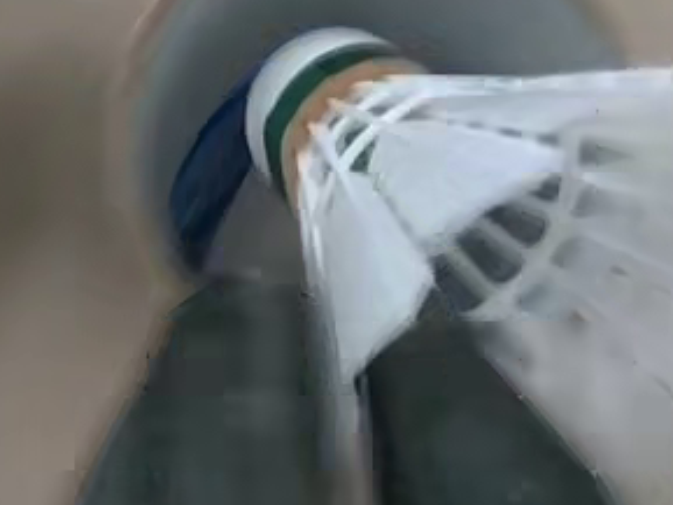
Query: Verify: point (383,63) has smaller depth from the camera than point (159,387). Answer yes or no.
Result: no
Query: Can you measure point (362,103) to point (159,387)?
Result: 5.3 centimetres
Query: I want to know how far point (315,173) is from the camera.
Result: 10.7 centimetres
Query: What depth does the camera see point (362,103) at?
Result: 10.9 centimetres
